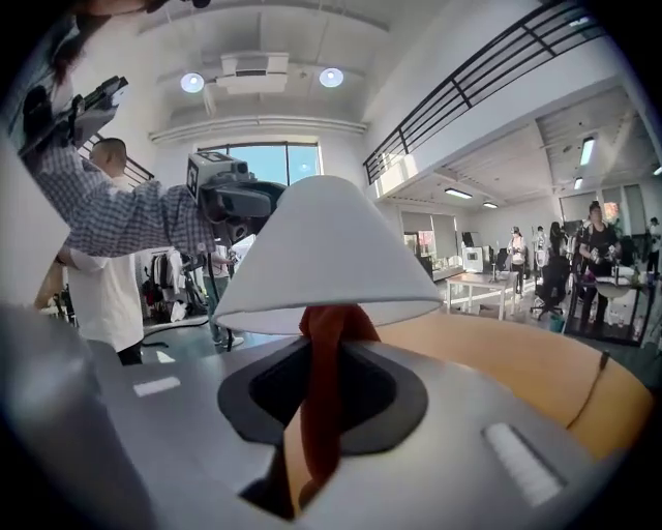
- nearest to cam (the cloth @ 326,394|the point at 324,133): cloth @ 326,394
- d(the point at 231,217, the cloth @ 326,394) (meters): 0.25
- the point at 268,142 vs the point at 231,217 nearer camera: point at 231,217
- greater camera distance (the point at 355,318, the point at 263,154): point at 263,154
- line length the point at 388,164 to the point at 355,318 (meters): 3.99
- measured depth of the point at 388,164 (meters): 3.11
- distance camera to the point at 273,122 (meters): 3.03
